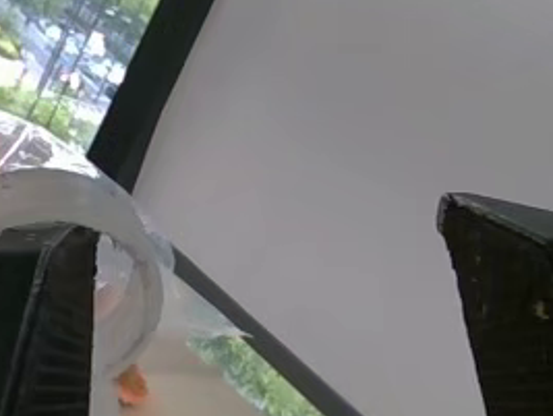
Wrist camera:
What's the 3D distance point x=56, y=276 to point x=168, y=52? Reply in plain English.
approx 79.9 cm

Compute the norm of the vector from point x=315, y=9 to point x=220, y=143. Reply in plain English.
About 16.1 cm, straight-line.

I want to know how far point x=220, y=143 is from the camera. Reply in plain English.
Depth: 82.5 cm.

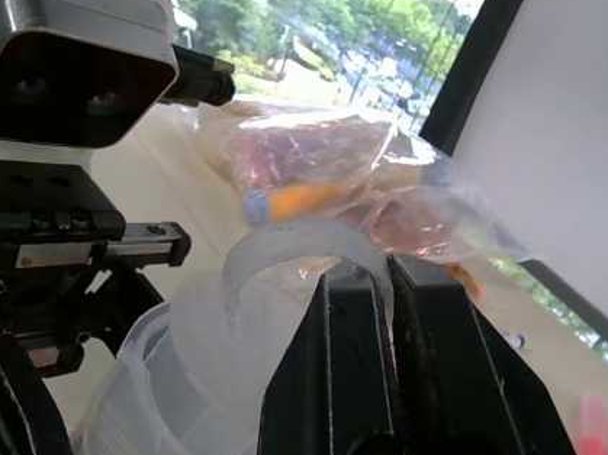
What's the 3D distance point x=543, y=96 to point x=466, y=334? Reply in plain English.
approx 80.3 cm

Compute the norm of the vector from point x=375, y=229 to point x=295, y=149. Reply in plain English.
About 13.2 cm, straight-line.

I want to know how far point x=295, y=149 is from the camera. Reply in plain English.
Depth: 61.9 cm.

